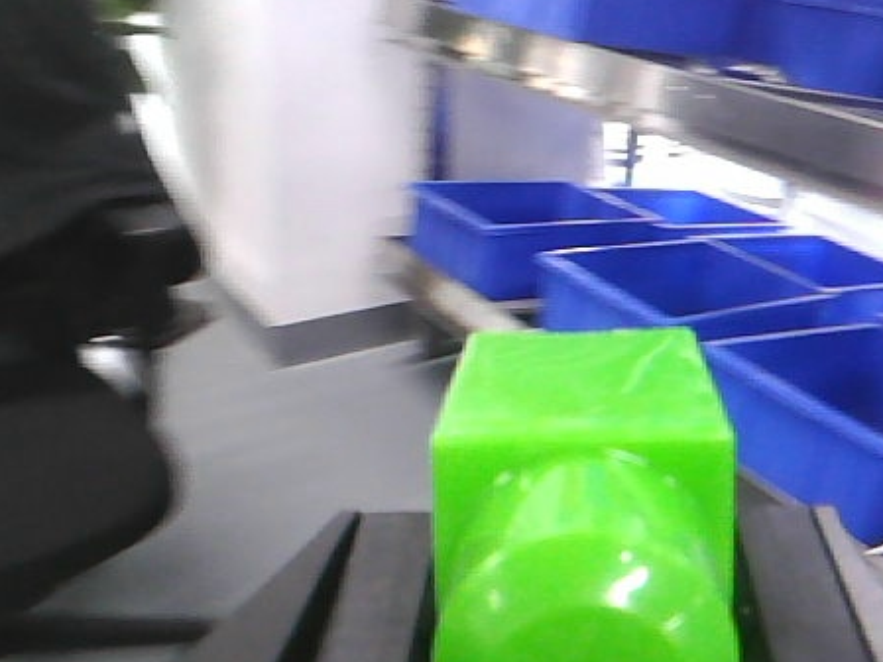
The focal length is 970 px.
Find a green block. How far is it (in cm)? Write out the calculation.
Location: (581, 427)
Opposite edges: (434, 571), (735, 569)
Size in the image = √((735 − 434)² + (571 − 569)²) = 301 px
Real size ≈ 2.9 cm
Distance = focal length × real size / size in the image = 970 × 2.9 / 301 = 9.3 cm
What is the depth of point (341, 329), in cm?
235.7
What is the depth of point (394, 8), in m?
2.05
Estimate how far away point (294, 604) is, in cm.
9.1
